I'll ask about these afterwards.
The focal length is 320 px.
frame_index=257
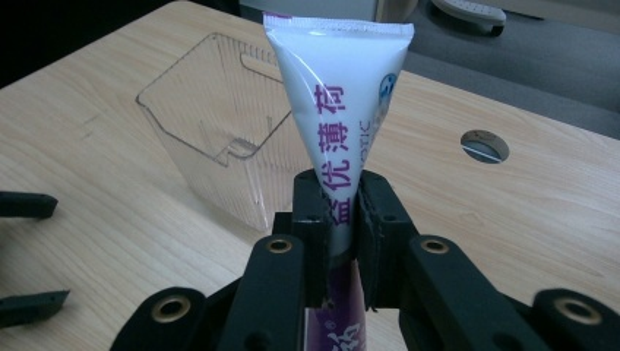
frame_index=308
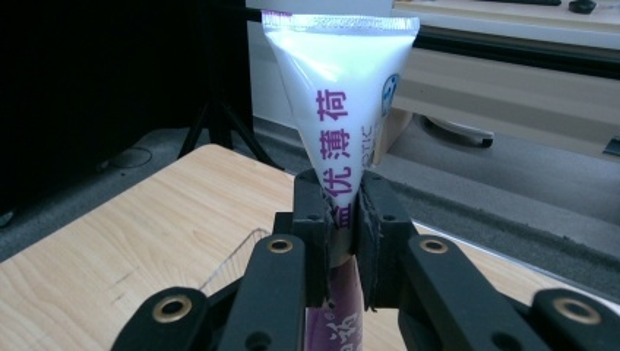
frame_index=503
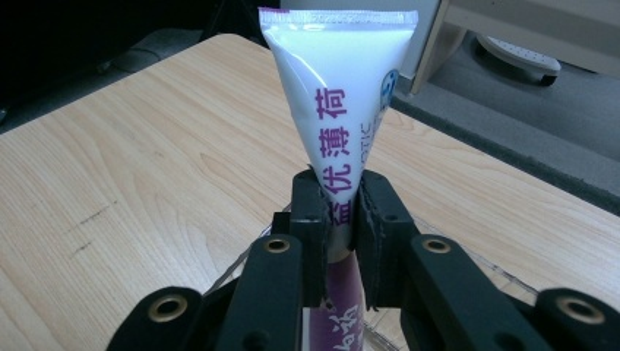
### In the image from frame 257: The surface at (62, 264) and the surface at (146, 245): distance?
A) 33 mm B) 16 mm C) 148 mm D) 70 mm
D

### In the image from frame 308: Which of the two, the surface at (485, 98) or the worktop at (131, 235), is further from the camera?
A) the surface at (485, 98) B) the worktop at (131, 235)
A

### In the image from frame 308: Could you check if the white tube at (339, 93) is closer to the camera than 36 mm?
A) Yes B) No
B

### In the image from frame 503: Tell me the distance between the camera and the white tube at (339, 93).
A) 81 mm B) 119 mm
A

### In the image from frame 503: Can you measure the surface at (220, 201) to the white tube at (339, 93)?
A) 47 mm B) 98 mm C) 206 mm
C

